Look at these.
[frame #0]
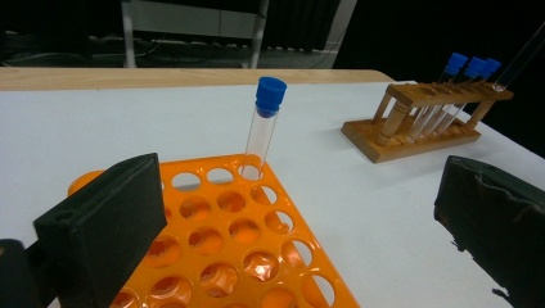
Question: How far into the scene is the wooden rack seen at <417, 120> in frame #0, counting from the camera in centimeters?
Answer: 35.1 centimeters.

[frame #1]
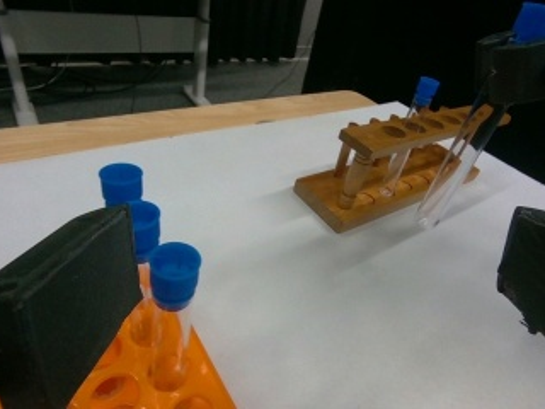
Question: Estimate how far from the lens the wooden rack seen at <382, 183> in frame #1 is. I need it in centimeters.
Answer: 36.7 centimeters.

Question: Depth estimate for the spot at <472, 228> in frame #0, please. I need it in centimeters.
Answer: 7.3 centimeters.

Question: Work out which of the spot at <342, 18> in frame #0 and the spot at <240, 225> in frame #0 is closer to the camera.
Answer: The spot at <240, 225> in frame #0.

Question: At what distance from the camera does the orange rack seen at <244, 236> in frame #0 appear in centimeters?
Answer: 16.6 centimeters.

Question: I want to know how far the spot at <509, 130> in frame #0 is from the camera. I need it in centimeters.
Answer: 84.5 centimeters.

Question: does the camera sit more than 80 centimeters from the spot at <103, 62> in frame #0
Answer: Yep.

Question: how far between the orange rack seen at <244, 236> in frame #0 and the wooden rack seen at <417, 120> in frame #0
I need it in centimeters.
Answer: 28.7 centimeters.

